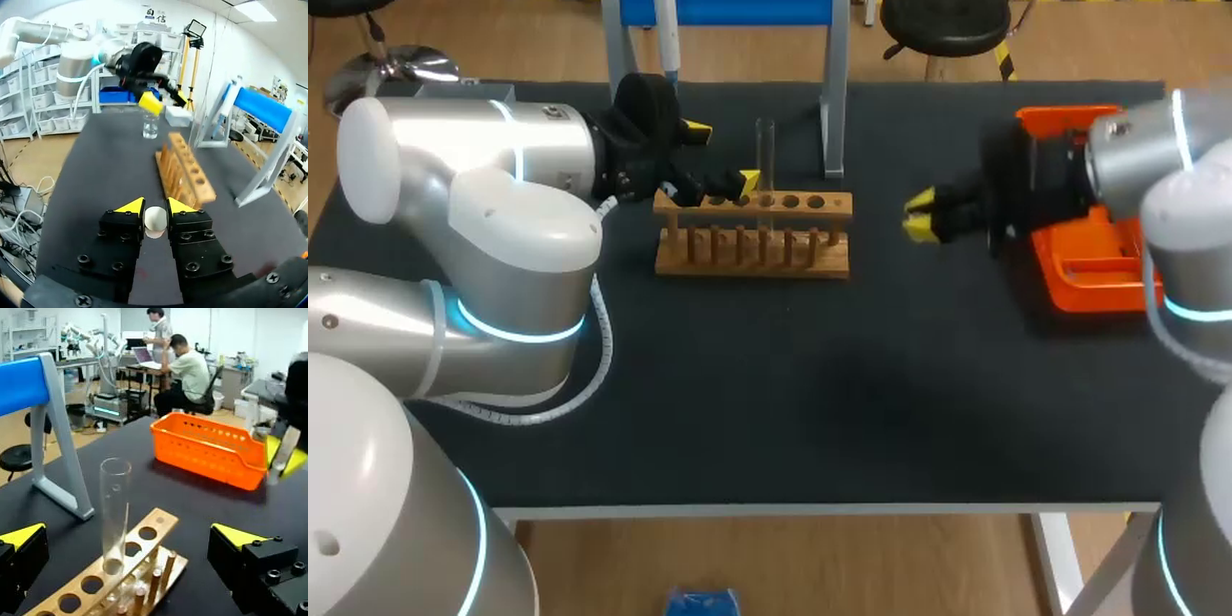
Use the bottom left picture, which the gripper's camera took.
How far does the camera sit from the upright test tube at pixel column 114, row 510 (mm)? I'd estimate 152 millimeters.
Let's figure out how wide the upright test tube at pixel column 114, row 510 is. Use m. It measures about 0.019 meters.
